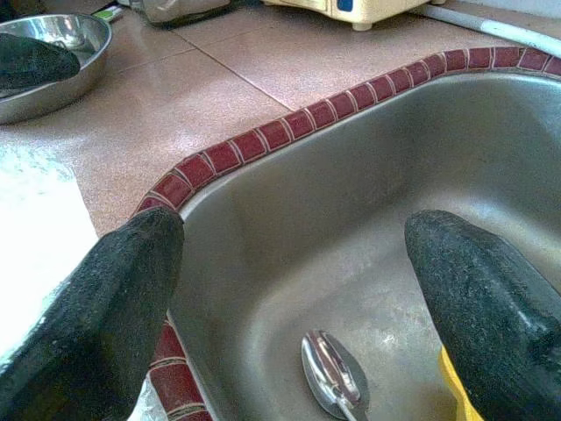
(1) pixel (107, 250) or pixel (312, 188) nearer to camera
Solution: The nearer one is pixel (107, 250).
(2) From the viewpoint of this shot, is pixel (102, 249) under 0.03 m away?
Solution: No
(3) in the picture how much farther away pixel (256, 33) is than pixel (226, 181)
Solution: About 0.160 m.
(4) Distance from camera to pixel (108, 271): does it exceed 0.12 m?
Solution: No
(5) Need depth of pixel (322, 214) from the camera.
Solution: The depth is 0.294 m.
(6) I need the actual distance from pixel (108, 271) to pixel (102, 249), not the on-screen one.
Solution: roughly 0.009 m
(7) Please determine how far apart pixel (226, 181) and pixel (107, 250) are.
Solution: ~0.157 m
